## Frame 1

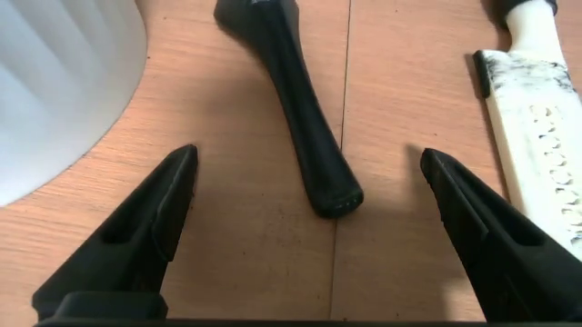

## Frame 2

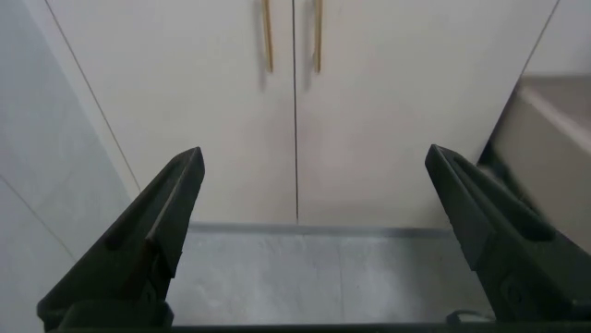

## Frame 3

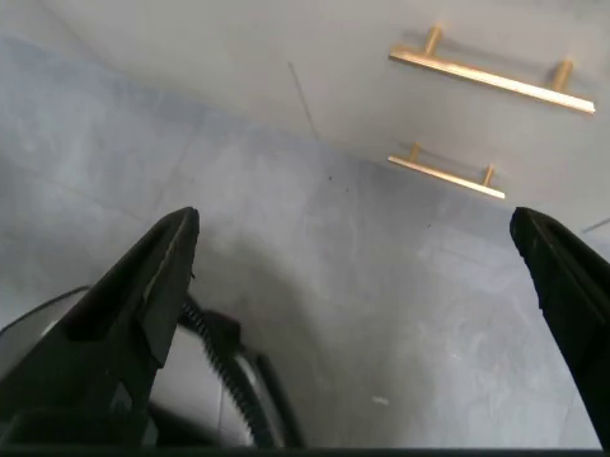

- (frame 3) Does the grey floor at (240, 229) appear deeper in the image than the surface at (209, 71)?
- yes
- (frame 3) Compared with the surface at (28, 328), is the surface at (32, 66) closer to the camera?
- no
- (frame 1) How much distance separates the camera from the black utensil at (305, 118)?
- approximately 142mm
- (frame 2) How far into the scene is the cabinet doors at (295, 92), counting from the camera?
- approximately 578mm
